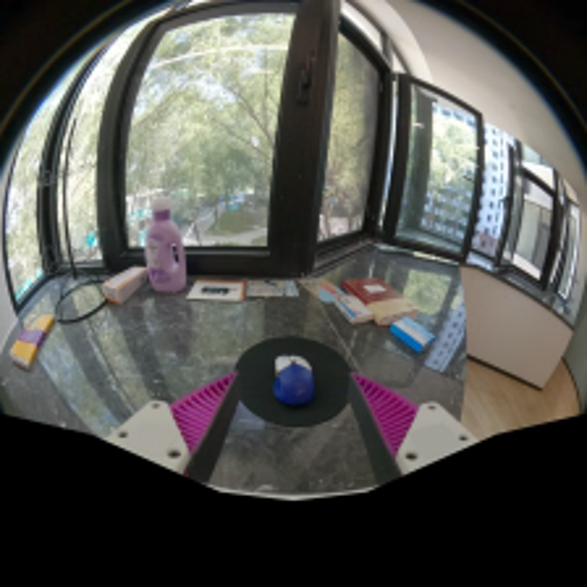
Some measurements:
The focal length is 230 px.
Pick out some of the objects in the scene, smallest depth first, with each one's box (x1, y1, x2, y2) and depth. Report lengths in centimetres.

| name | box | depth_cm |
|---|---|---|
| blue and white computer mouse | [273, 356, 314, 406] | 33.9 |
| round black mouse pad | [236, 338, 351, 427] | 41.4 |
| blue box | [390, 317, 435, 351] | 50.7 |
| white and pink box | [102, 267, 147, 304] | 55.1 |
| purple detergent bottle | [144, 197, 186, 294] | 55.3 |
| white card | [186, 280, 244, 301] | 63.5 |
| red booklet | [341, 278, 401, 304] | 67.2 |

